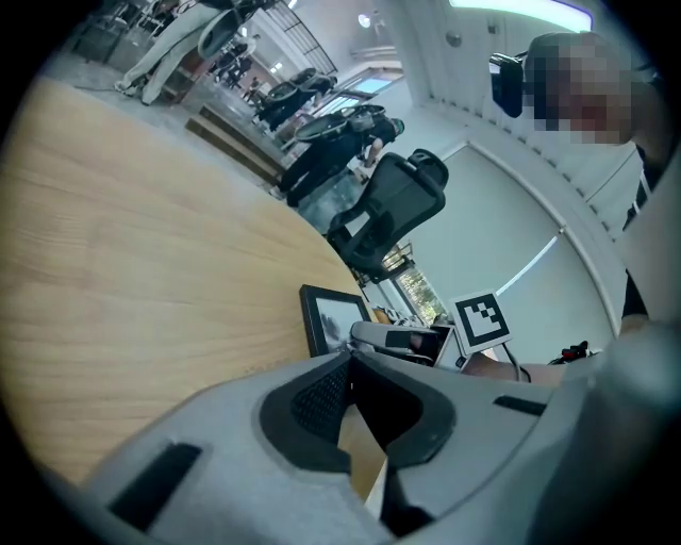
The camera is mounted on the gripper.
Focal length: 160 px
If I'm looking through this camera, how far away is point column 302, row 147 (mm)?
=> Roughly 1871mm.
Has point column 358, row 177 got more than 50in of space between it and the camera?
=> Yes.
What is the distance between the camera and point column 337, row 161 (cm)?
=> Roughly 133.3cm.
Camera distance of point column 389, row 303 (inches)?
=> Roughly 65.2in.
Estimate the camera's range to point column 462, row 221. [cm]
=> Roughly 167.7cm.
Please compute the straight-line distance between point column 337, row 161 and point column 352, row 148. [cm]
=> Roughly 18.7cm.
